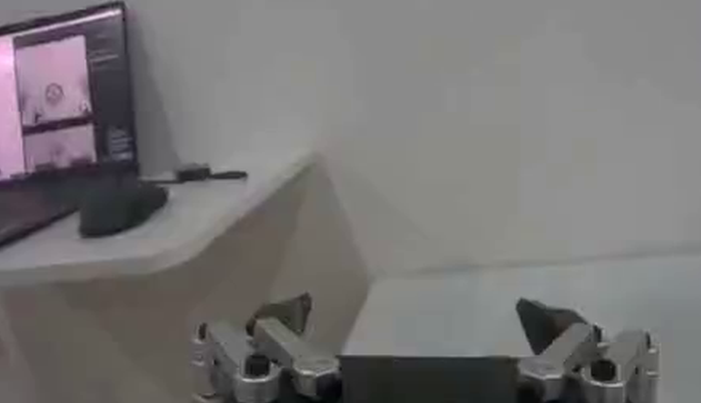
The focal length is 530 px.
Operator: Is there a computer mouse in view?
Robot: Yes, on the left.
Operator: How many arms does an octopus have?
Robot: Eight.
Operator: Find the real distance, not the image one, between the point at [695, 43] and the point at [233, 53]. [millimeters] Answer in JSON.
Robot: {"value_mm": 588}
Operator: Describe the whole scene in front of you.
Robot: Your two metal gripper fingers reach in from the bottom of the view, spread apart with nothing between their tips. On the left, a white raised surface with a rounded corner holds a screen that is switched on, a dark mouse and a small dark item with a cable. Plain pale walls fill the background, and an empty white surface lies to the lower right.
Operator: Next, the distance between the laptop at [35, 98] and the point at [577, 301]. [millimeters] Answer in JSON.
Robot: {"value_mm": 794}
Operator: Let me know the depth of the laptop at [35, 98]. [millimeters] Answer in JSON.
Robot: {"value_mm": 797}
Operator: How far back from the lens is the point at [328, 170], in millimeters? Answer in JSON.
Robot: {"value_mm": 747}
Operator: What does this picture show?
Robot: It shows your open gripper facing a pale wall, with a lit computer and a dark mouse on a white desk to the left and a bare white surface to the right.
